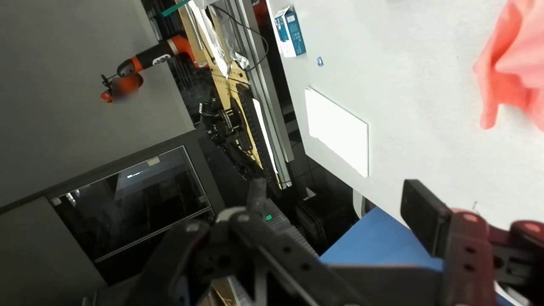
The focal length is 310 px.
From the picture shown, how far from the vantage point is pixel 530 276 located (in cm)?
11.4

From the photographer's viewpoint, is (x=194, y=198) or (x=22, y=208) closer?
(x=22, y=208)

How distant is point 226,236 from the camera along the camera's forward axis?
116 mm

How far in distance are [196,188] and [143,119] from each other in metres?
0.966

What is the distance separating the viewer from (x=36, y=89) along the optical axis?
2.333 m

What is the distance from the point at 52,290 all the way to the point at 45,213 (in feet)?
2.632

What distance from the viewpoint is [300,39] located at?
69.0 centimetres

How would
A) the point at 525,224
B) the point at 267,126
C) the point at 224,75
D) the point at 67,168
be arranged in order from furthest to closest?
the point at 67,168, the point at 224,75, the point at 267,126, the point at 525,224

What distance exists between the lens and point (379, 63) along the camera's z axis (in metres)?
0.485

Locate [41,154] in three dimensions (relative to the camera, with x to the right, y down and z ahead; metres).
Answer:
(-1.862, 0.004, 2.507)

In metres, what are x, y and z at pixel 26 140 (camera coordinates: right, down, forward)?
(-1.922, -0.105, 2.427)

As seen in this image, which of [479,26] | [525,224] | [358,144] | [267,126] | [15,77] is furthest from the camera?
[15,77]

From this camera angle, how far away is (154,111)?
275.8 centimetres

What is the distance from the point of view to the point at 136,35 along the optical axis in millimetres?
2481

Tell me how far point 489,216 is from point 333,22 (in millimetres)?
389

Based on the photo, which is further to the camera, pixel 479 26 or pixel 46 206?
pixel 46 206

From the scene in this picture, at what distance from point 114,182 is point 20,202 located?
705 mm

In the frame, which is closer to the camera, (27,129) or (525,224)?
(525,224)

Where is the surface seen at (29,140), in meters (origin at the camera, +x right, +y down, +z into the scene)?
(-1.901, -0.106, 2.438)

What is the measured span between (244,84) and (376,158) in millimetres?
699

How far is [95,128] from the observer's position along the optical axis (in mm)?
2602

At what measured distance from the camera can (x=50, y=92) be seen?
2.380 metres

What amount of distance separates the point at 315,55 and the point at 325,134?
0.666 ft
